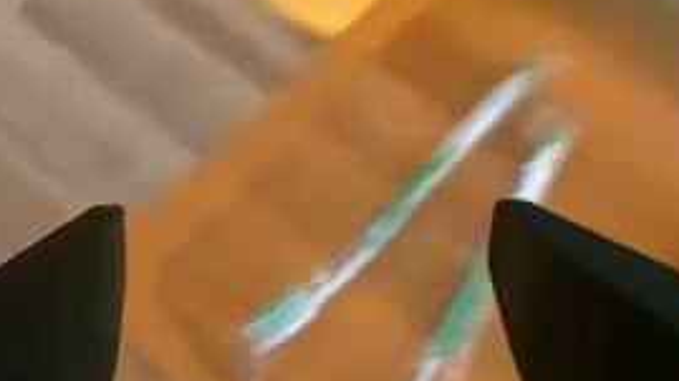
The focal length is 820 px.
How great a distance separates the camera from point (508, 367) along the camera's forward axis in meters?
0.369

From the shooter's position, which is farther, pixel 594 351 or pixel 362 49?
pixel 362 49

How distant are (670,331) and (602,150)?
32.4cm

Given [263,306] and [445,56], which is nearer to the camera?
[263,306]

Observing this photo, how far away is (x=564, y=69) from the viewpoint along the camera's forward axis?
1.284ft

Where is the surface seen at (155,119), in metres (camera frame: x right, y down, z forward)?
(-0.086, -0.033, 0.374)

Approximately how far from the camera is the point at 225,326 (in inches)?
14.08

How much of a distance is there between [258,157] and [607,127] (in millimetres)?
159

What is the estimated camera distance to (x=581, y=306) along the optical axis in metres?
0.088

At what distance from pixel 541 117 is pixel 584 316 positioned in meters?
0.309

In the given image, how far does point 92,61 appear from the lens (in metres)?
0.374

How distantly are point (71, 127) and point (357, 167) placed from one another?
0.133 metres

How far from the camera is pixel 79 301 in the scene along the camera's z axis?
83 millimetres

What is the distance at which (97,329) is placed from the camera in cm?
8.9

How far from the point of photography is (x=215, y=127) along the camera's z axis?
37.7 centimetres

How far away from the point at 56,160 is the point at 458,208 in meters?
0.184

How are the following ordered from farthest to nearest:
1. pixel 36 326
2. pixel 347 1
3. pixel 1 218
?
pixel 347 1 > pixel 1 218 > pixel 36 326

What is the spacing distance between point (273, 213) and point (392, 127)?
2.69 inches

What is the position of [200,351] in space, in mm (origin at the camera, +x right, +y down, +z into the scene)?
(-60, 68, 355)

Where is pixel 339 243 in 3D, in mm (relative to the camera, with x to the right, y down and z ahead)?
(-1, 23, 373)

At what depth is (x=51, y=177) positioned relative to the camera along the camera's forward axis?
36.3 centimetres

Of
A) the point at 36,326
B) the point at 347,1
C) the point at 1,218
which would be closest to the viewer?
the point at 36,326

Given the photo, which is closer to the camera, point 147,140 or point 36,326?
point 36,326
